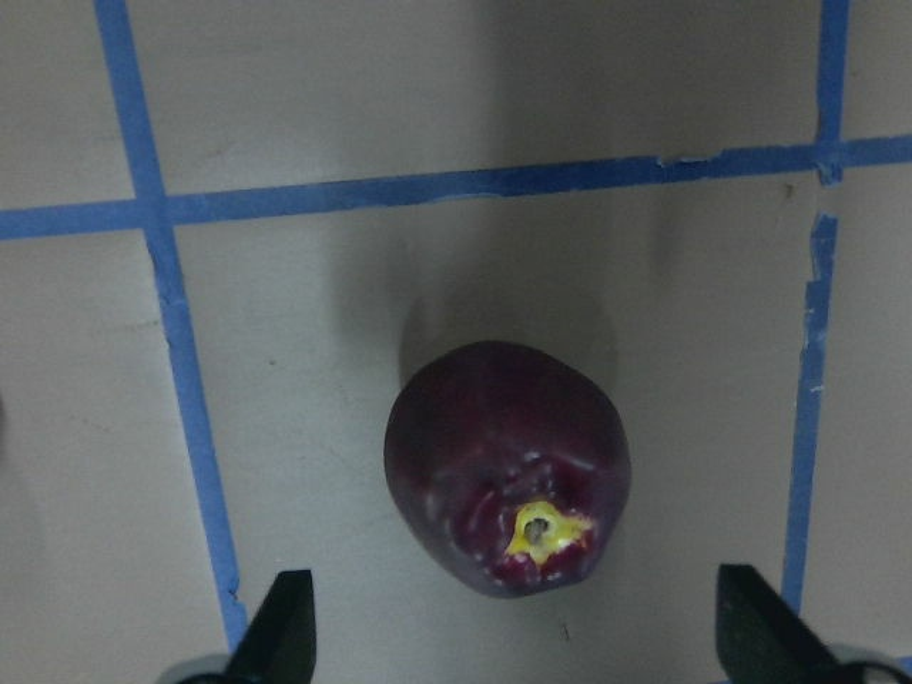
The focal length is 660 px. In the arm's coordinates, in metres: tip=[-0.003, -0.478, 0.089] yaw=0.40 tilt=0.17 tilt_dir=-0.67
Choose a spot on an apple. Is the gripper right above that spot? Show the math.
Apple: at (508, 462)
Going straight down, the gripper lands at: (498, 531)
Error right in the image ≈ 0.003 m
Error up in the image ≈ 0.018 m
Image right, in the arm's axes = (cos(yaw), sin(yaw)) = (cos(0.40), sin(0.40)) = (0.921, 0.389)
Image up, in the arm's axes = (-sin(yaw), cos(yaw)) = (-0.389, 0.921)
Move = error right × image right + error up × image up = 0.003 × (0.921, 0.389) + 0.018 × (-0.389, 0.921) = (-0.004, 0.018) m
Goal = tip + move = (-0.003, -0.478) + (-0.004, 0.018) = (-0.007, -0.460) m
Distance to move = √((-0.004)² + 0.018²) = 0.018 m
Lined up (within 0.02 m)? 0.018 < 0.02, so yes
